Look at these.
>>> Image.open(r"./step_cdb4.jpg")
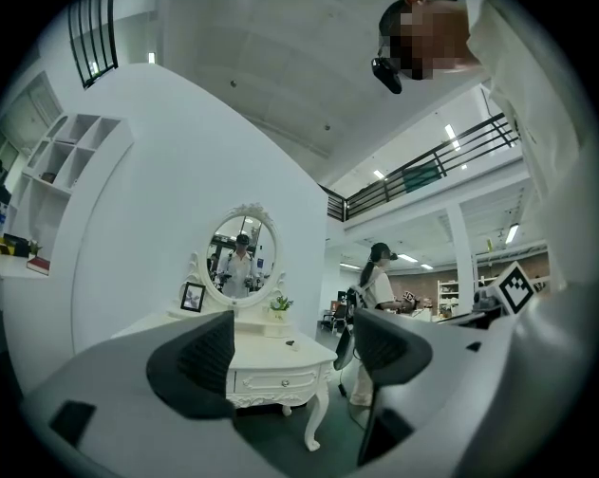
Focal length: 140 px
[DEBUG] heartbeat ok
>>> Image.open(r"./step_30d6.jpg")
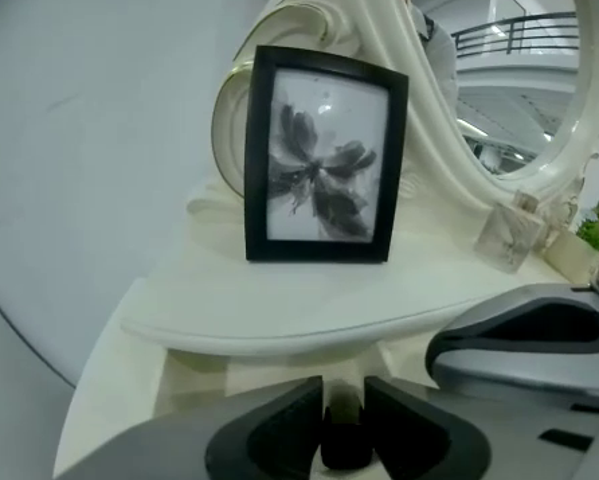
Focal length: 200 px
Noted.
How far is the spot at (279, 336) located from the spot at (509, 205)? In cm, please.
27.1
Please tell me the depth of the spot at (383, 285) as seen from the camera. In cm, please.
13.9
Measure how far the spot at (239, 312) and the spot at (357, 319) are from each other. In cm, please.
7.1
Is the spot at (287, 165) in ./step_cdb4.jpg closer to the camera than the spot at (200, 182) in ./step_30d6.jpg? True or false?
False.
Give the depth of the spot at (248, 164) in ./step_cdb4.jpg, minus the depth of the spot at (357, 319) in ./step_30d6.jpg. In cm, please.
96.7
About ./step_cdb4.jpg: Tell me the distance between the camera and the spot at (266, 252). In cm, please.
102.1
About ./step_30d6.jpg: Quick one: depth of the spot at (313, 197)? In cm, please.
14.9
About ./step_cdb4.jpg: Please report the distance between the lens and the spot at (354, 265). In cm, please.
502.6
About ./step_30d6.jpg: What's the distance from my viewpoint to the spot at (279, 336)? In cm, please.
10.1
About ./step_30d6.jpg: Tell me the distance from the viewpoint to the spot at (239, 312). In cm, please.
11.4
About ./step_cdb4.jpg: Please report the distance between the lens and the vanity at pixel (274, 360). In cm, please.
51.1
